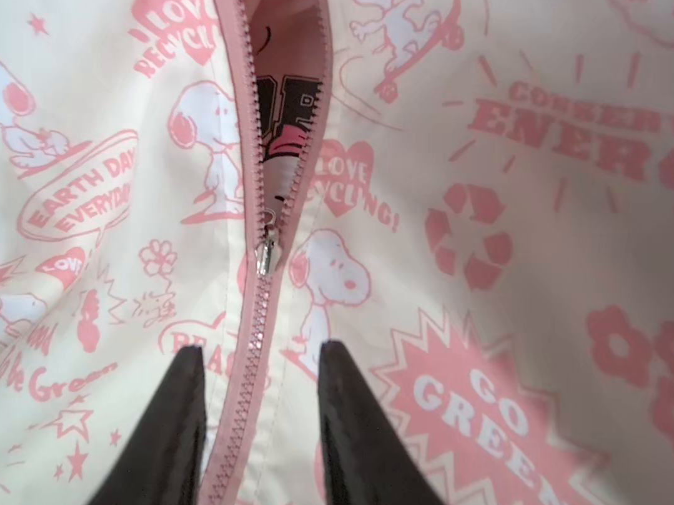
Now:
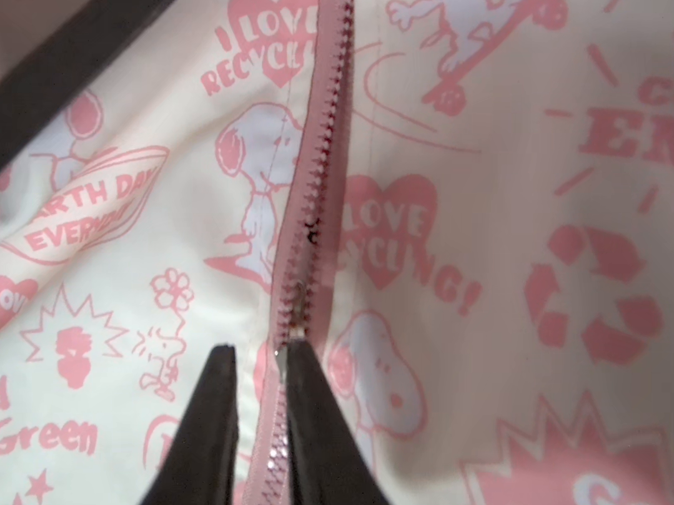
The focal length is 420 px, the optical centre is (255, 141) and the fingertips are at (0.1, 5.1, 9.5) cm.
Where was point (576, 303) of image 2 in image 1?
[460, 240]
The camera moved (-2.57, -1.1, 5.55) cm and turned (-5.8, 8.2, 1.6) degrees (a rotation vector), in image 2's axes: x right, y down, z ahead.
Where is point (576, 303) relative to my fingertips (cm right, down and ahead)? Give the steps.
In image 1: (460, 240)
Lens distortion: small
With the camera's turn undone = (460, 240) rotated by (5.8, -8.2, -1.6) degrees = (389, 187)
Parallax in x = 389 − 576 = -187 px
Pixels from centre = 389 − 255 = 134 px
Depth = (focal length × move right − pixels from centre × move ahead) / parallax = (420 × (-2.57) − 134 × 5.55) / (-187) = (-1079.4 − 743.7) / (-187) = -1823.1 / (-187) = 9.7 cm
Right of the camera ≈ 7.5 cm
Down from the camera ≈ 3.5 cm
From the fingertips = (right, down, depth) − fingertips = (7.5, 3.5, 9.7) − (0.1, 5.1, 9.5) = (7.4, -1.6, 0.2) cm
Would closing now pinch that exact spot? no
